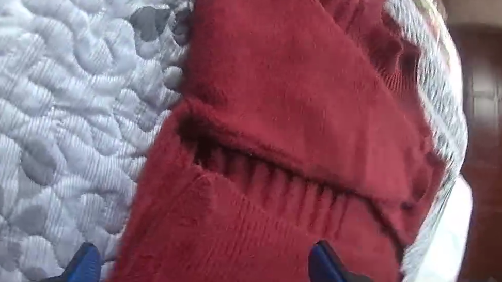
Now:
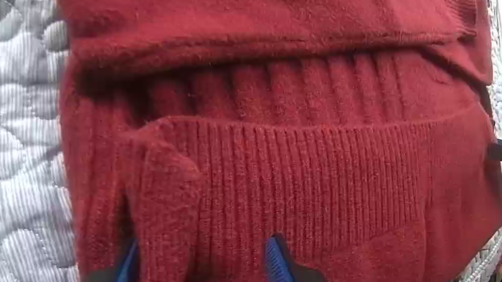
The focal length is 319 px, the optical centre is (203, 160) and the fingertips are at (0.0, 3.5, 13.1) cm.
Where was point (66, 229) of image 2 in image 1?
[123, 209]
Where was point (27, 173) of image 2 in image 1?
[117, 159]
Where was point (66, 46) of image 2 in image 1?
[175, 89]
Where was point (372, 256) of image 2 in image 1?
out of view
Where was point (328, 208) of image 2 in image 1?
[269, 274]
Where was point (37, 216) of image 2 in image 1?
[113, 191]
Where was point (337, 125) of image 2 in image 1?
[295, 225]
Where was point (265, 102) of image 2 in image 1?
[263, 191]
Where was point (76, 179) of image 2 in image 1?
[147, 182]
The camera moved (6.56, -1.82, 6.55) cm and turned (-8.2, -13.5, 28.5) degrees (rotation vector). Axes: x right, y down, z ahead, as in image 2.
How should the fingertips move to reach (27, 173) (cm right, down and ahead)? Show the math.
Same point in image 1: (117, 159)
Lens distortion: too large to triangulate
Depth: about 11.5 cm
Right of the camera: about -7.2 cm
Down from the camera: about 0.5 cm
Offset = (right, down, depth) - fingertips = (-7.2, 0.5, 11.5) - (0.0, 3.5, 13.1) = (-7.2, -3.0, -1.6) cm
Between the fingers? no
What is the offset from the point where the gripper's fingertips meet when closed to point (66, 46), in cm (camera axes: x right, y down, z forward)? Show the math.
Same point in image 1: (175, 89)
Lens distortion: too large to triangulate
Depth: about 12.8 cm
Right of the camera: about -6.2 cm
Down from the camera: about -5.2 cm
Offset = (right, down, depth) - fingertips = (-6.2, -5.2, 12.8) - (0.0, 3.5, 13.1) = (-6.2, -8.7, -0.3) cm
Between the fingers? no
